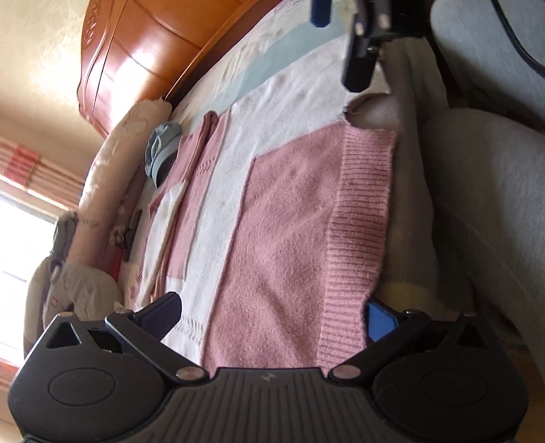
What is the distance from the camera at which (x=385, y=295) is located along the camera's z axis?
13.5 cm

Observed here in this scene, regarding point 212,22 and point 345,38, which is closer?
point 345,38

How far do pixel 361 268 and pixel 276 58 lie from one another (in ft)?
1.231

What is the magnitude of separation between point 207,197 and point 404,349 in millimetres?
317

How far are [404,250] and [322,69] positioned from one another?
21.9 centimetres

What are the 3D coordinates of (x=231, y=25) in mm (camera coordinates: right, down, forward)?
(-125, -618, 665)

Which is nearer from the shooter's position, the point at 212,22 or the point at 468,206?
the point at 468,206

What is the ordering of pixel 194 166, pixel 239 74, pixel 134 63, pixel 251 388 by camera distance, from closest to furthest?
pixel 251 388
pixel 194 166
pixel 239 74
pixel 134 63

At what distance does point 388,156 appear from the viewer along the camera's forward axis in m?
0.161

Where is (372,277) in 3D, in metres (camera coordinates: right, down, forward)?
(0.057, 0.031, 0.141)

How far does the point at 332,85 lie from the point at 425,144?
0.105 meters

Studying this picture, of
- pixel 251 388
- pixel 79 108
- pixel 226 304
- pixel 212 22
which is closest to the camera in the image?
pixel 251 388

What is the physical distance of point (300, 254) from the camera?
0.185 meters

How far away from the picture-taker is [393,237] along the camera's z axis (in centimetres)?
14.6

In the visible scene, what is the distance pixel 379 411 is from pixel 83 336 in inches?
3.46

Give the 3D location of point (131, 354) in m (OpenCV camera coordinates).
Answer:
(-0.045, 0.042, 0.068)

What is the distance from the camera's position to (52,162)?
1840 mm

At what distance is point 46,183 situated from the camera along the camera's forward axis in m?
1.743

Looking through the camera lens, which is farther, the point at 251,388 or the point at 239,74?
the point at 239,74

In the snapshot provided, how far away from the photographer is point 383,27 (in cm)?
8.3

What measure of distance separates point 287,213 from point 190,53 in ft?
3.017

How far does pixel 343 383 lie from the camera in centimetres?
5.5

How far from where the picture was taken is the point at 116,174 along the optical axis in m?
0.815
